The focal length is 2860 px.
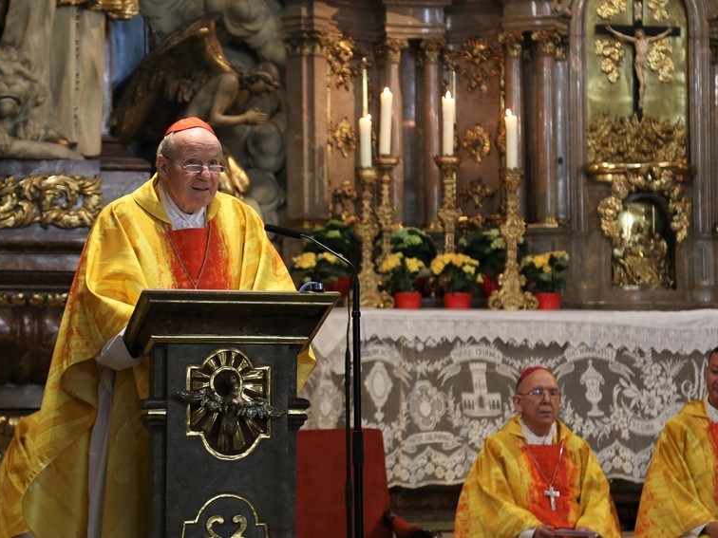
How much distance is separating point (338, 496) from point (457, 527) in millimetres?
529

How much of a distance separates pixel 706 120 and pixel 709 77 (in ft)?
1.09

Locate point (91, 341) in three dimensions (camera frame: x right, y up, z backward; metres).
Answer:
(-0.82, -0.22, -8.79)

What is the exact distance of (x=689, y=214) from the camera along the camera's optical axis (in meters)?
21.3

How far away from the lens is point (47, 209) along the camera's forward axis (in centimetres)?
1314

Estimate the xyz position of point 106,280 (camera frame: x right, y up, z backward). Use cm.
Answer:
(-79, -4, -898)

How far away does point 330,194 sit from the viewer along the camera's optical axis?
67.1 feet

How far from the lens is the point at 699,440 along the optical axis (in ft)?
41.7

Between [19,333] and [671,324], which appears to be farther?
[671,324]

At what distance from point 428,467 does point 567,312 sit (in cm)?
154

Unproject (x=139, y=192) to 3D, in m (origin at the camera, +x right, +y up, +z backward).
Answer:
(-0.73, 0.25, -9.44)

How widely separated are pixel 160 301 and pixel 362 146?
10.0 m

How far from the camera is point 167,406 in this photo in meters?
7.73

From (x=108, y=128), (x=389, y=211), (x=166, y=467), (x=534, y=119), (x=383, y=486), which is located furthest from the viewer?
(x=534, y=119)

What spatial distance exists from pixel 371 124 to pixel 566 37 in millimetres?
1910

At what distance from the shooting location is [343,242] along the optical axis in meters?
18.2

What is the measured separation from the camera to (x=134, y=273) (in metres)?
9.02

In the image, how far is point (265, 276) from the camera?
9273 millimetres

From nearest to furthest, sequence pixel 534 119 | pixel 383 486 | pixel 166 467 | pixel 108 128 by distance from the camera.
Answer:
pixel 166 467, pixel 383 486, pixel 108 128, pixel 534 119

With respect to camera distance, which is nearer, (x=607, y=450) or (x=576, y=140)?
(x=607, y=450)

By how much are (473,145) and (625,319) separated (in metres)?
5.23

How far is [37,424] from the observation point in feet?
30.3
